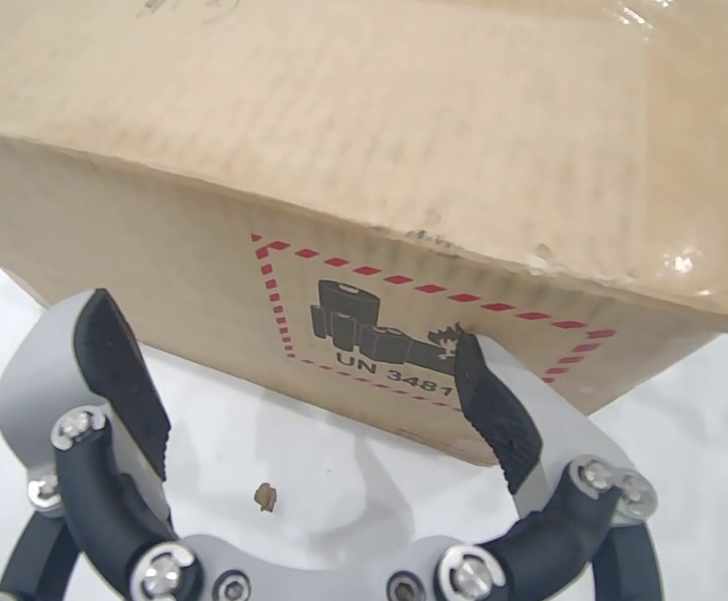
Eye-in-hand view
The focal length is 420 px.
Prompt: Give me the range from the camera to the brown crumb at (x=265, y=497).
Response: Roughly 204 mm.

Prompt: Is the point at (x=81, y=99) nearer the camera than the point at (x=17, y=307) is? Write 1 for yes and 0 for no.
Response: 1

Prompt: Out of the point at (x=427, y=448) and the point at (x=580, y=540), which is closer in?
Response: The nearer one is the point at (x=580, y=540).

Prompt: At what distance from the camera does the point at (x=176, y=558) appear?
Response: Looks like 58 mm.

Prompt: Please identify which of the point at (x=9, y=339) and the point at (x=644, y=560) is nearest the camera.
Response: The point at (x=644, y=560) is the nearer one.

